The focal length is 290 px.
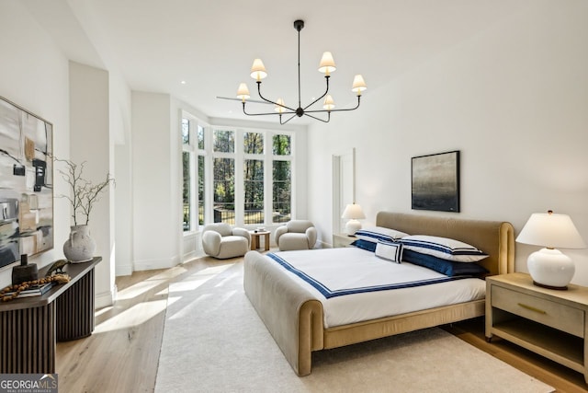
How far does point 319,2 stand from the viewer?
2.62 meters

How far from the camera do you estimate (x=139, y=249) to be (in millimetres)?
5113

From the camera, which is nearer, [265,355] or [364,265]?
[265,355]

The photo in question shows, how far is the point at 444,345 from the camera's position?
2607mm

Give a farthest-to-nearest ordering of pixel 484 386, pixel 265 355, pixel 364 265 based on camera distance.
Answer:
pixel 364 265 > pixel 265 355 > pixel 484 386

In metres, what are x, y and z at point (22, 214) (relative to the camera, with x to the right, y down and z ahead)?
(-2.05, 0.14, 2.22)

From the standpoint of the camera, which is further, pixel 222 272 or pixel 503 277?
pixel 222 272

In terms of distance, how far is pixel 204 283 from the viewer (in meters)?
4.36

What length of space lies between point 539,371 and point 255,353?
2.19 m

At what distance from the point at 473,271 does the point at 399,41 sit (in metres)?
2.58

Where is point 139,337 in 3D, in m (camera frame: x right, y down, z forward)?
(-1.47, 1.33, 2.79)

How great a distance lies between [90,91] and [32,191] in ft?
5.02

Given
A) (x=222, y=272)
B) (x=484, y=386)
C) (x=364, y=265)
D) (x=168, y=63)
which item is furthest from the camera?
(x=222, y=272)

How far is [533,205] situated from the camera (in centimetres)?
272

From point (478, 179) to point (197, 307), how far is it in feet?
11.4

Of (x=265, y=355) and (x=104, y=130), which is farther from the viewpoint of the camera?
(x=104, y=130)

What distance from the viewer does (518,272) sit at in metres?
2.85

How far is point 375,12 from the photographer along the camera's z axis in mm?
2766

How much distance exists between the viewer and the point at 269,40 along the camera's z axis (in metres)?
3.27

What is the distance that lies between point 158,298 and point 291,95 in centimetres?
377

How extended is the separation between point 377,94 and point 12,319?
196 inches

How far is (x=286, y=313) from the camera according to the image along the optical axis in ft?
7.68

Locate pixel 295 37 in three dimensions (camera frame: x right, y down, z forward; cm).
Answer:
(2, -174, 322)
